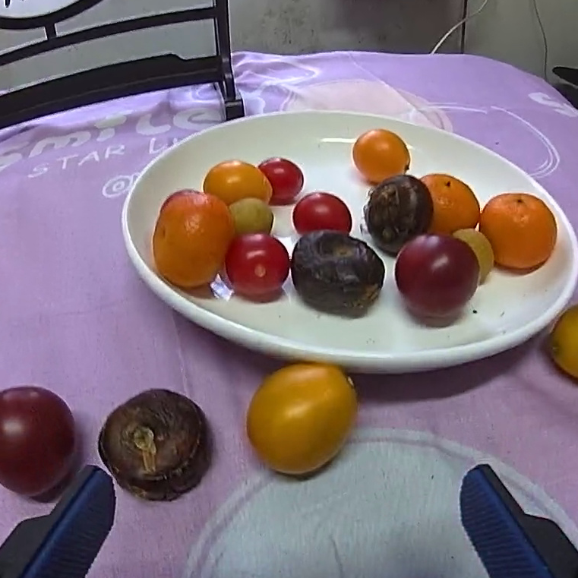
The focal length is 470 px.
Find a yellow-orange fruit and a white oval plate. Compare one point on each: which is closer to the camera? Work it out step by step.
Yellow-orange fruit: at (301, 417), depth ≈ 15.1 cm
White oval plate: at (536, 318), depth ≈ 17.3 cm
Comparison: 15.1 < 17.3
Answer: yellow-orange fruit
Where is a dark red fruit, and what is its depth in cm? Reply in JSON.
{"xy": [25, 441], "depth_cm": 14.7}
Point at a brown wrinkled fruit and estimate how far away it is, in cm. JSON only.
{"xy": [154, 443], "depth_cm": 16.0}
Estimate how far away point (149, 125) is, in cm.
38.6
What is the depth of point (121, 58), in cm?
87.5
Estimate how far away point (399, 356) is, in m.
0.162
